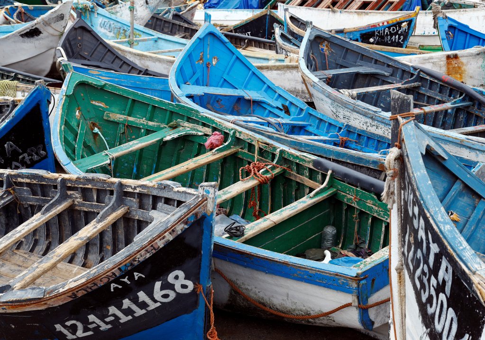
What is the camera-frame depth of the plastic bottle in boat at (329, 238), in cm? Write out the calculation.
Opposite edges: (330, 225), (327, 249)
Actual size parallel to the image plane ≈ 25.1 cm
Size in pixels = √((330 − 327)² + (249 − 225)²) = 24 px
Focal length ≈ 510 px
Depth = focal length × actual size ÷ size in pixels = 510 × 25.1 ÷ 24 = 533.4 cm
